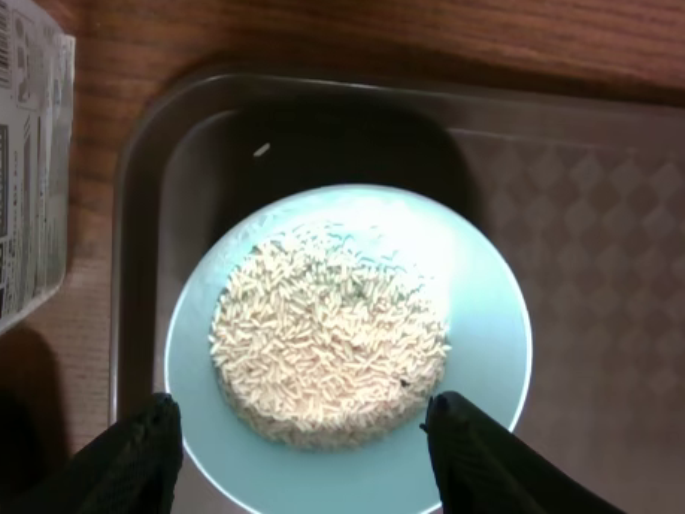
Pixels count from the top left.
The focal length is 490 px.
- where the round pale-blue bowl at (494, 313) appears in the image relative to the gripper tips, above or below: above
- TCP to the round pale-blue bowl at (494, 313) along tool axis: 0.074 m
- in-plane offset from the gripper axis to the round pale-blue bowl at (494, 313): right: 0.070 m, down: 0.025 m
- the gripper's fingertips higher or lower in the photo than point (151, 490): higher
